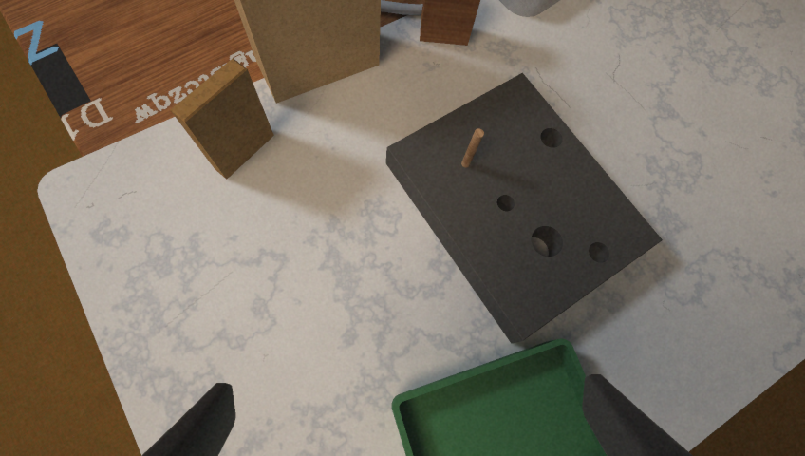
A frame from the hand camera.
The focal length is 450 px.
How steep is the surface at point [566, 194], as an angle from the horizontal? 0°
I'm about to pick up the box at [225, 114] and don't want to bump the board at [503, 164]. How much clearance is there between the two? 67mm
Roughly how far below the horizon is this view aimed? 71°
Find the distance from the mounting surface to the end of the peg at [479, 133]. 32mm
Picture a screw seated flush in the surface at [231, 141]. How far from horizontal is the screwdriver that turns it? 0°
